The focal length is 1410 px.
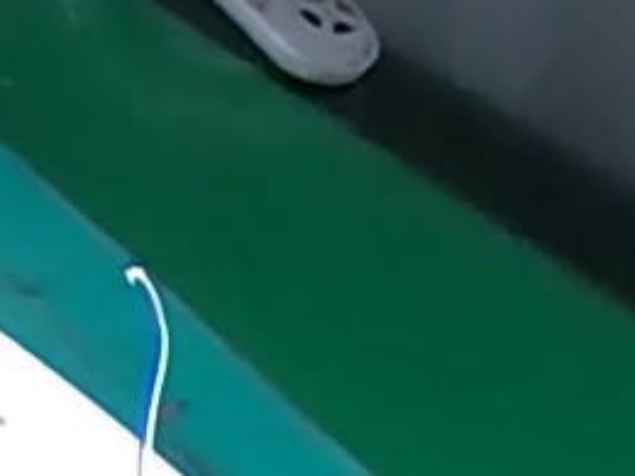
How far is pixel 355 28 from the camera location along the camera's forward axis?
60.5cm

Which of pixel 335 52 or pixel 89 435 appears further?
pixel 335 52

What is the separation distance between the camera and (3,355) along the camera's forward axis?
34.9cm

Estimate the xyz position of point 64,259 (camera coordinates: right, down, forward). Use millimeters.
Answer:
(-81, 7, 447)

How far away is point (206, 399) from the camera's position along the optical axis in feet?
1.348

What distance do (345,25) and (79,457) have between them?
12.64 inches

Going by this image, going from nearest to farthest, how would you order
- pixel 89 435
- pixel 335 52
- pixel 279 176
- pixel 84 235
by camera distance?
1. pixel 89 435
2. pixel 84 235
3. pixel 335 52
4. pixel 279 176

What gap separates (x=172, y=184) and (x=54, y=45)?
0.109 meters

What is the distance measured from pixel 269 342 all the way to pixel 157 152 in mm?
114

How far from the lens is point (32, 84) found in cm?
76.3

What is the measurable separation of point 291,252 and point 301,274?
1.6 cm

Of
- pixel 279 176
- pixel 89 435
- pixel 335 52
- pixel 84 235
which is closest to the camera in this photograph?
pixel 89 435

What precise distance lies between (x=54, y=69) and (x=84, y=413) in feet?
1.512

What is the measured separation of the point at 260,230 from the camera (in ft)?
2.313

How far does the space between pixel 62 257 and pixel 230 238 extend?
270 mm

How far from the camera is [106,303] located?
451mm

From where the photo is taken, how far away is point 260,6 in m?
0.621

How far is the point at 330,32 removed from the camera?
1.986 ft

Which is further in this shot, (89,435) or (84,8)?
(84,8)

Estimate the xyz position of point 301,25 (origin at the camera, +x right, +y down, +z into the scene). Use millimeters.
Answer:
(-7, -93, 614)

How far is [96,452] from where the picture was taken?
12.80 inches

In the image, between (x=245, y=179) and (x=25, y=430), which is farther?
(x=245, y=179)

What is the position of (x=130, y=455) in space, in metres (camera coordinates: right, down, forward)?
(-0.044, 0.051, 0.328)
